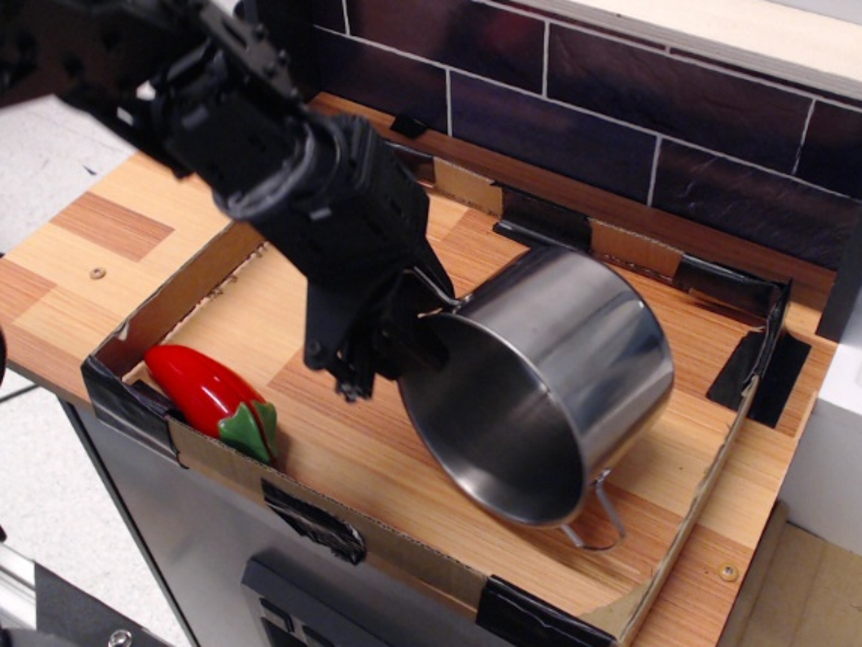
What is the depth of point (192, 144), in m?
0.275
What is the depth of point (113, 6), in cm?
21.3
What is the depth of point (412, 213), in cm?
31.2
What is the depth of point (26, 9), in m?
0.194
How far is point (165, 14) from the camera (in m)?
0.240
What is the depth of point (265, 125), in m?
0.280
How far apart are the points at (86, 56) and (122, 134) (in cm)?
4.5
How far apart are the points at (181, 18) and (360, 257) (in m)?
0.100
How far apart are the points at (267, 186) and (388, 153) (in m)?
0.042
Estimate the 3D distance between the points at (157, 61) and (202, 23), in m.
0.016
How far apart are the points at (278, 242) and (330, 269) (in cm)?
2.2
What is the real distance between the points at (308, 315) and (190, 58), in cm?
9.3
